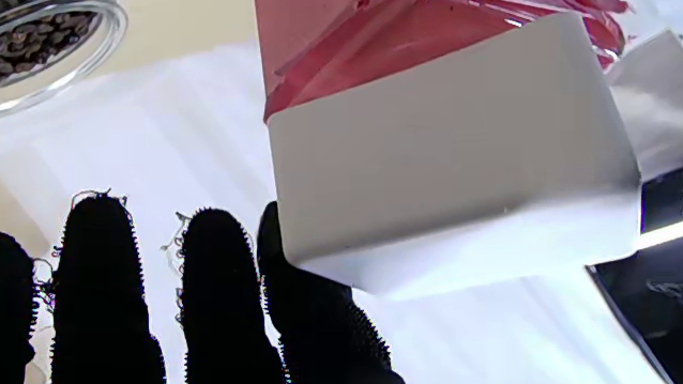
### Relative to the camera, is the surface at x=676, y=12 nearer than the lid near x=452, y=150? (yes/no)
no

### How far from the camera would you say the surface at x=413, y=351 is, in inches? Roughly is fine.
31 inches

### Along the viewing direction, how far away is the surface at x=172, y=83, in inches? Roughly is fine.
30 inches

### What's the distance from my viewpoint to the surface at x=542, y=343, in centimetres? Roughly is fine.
103 centimetres

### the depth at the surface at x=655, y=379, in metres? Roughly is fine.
1.22 metres

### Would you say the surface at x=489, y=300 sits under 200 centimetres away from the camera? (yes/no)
yes

